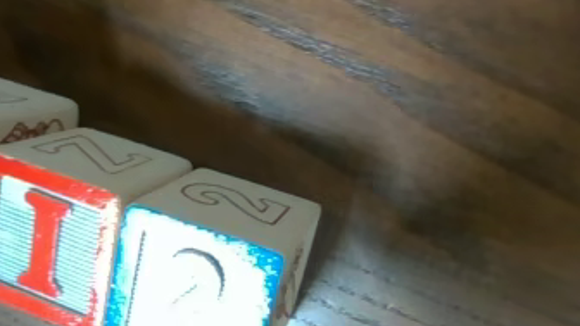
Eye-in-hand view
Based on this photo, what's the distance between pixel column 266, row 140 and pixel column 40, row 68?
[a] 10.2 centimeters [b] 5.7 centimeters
b
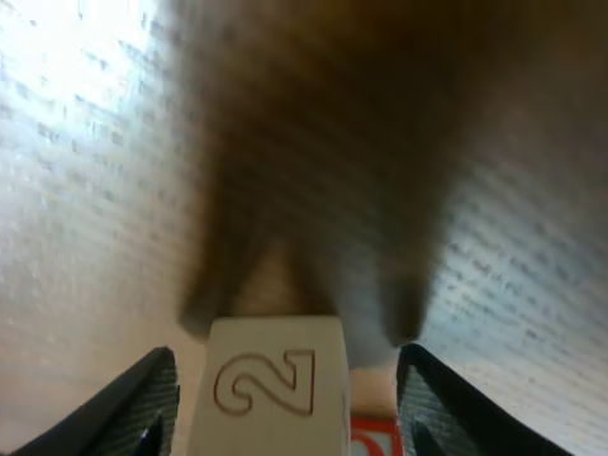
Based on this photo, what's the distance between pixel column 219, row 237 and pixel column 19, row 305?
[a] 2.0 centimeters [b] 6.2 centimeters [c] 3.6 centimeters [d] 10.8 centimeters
b
